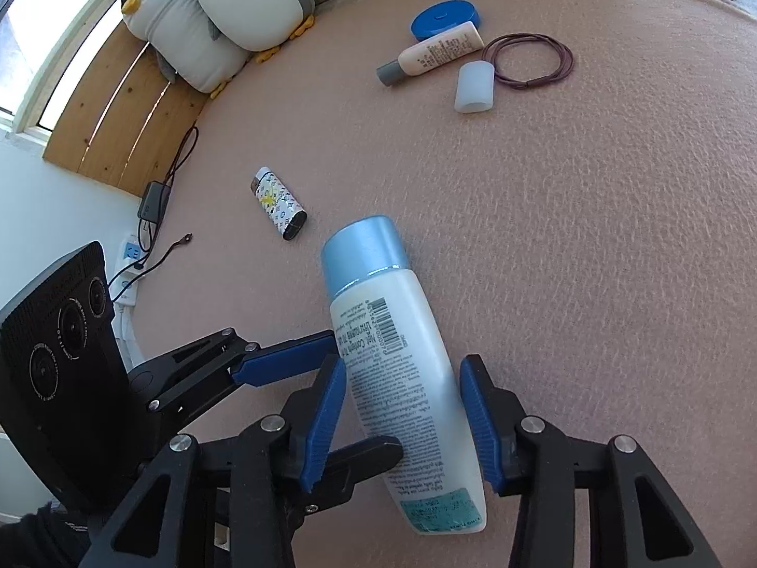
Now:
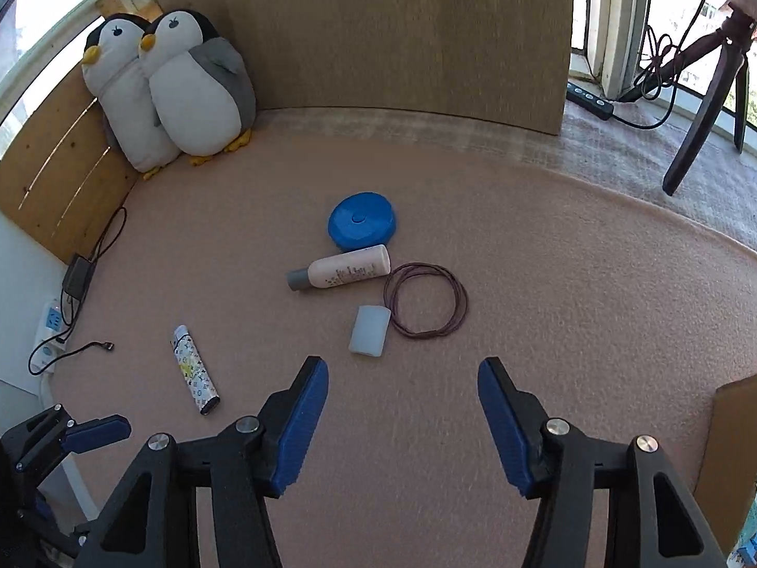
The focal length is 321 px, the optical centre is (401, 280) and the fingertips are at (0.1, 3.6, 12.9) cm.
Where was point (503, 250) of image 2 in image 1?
[592, 20]
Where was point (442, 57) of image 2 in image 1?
out of view
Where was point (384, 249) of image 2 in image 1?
[474, 26]
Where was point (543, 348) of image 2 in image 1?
[662, 87]
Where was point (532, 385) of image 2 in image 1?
[665, 117]
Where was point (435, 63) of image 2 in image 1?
out of view
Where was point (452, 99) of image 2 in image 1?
out of view
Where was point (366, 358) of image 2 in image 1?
[477, 115]
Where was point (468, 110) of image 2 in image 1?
out of view
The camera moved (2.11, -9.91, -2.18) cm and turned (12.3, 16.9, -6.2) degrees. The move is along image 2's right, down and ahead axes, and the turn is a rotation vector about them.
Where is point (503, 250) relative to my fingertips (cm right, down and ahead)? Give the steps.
Match in image 1: (592, 20)
Lens distortion: too large to triangulate
Estimated depth: about 20.8 cm
Right of the camera: about 6.9 cm
Down from the camera: about -2.1 cm
From the fingertips = (right, down, depth) - fingertips = (6.9, -2.1, 20.8) - (0.1, 3.6, 12.9) = (6.8, -5.7, 7.9) cm
Between the fingers? no
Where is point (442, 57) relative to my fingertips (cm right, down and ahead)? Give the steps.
Match in image 1: out of view, so can't triangulate
Estimated depth: about 23.4 cm
Right of the camera: about 3.6 cm
Down from the camera: about -19.9 cm
From the fingertips = (right, down, depth) - fingertips = (3.6, -19.9, 23.4) - (0.1, 3.6, 12.9) = (3.5, -23.5, 10.5) cm
Between the fingers? no
